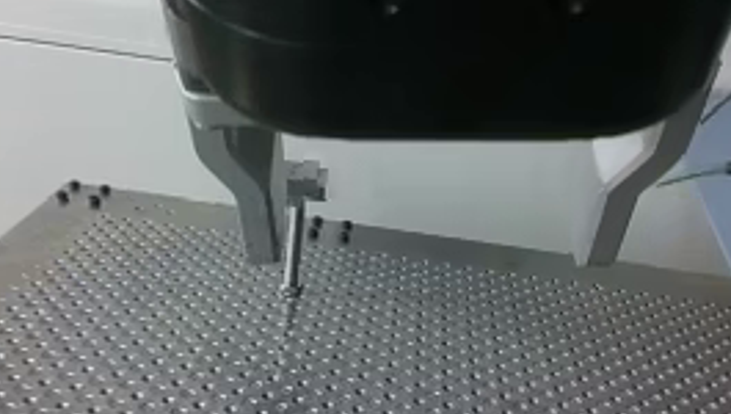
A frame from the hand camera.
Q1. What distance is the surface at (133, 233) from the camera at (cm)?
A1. Around 75.3 cm.

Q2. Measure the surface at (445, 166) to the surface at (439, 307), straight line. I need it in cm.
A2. That's roughly 60.0 cm.

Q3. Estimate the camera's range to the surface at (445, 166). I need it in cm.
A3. 127.4 cm from the camera.

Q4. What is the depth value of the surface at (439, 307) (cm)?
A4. Looks like 69.4 cm.

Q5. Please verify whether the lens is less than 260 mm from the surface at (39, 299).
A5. No

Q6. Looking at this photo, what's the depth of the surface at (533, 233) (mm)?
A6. That's 1300 mm.

